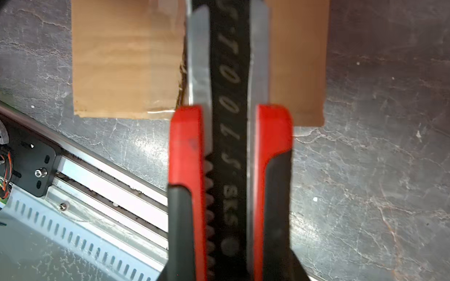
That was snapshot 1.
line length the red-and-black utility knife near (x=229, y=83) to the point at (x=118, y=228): 327 millimetres
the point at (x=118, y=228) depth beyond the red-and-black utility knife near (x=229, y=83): 271 millimetres
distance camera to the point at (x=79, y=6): 128 millimetres
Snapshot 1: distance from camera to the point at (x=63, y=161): 331 millimetres
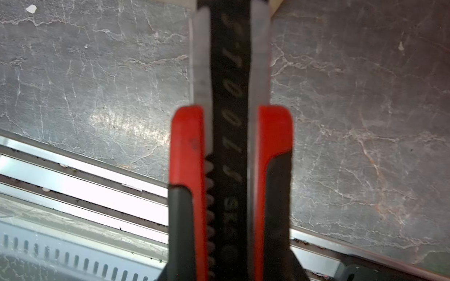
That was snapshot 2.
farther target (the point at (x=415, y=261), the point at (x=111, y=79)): the point at (x=415, y=261)
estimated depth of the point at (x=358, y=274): 276 millimetres
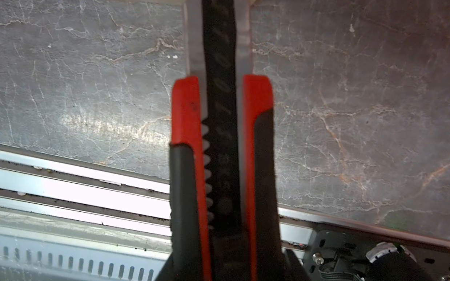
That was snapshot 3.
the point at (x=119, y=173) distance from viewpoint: 257 millimetres
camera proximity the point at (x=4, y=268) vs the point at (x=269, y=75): the point at (x=269, y=75)
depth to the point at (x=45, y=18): 209 millimetres
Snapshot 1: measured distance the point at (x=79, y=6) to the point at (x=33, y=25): 261 millimetres
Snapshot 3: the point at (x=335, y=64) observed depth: 238 millimetres
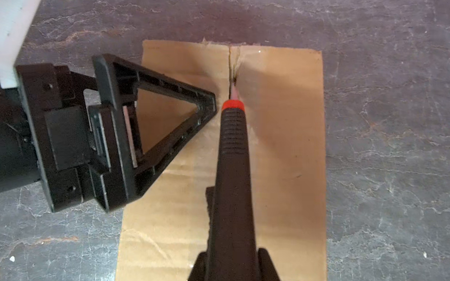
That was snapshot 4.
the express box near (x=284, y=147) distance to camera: 164 millimetres
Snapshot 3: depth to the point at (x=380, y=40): 234 millimetres
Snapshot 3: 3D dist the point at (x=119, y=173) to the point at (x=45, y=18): 147 millimetres
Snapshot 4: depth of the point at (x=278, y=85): 169 millimetres
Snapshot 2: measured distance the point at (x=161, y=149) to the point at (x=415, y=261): 293 millimetres
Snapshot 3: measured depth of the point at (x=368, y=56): 238 millimetres
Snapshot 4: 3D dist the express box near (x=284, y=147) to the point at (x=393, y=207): 248 millimetres
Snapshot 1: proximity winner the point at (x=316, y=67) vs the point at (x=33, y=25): the point at (x=316, y=67)
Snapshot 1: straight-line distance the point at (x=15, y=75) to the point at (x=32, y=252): 229 millimetres
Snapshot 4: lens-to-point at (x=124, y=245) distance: 158 millimetres
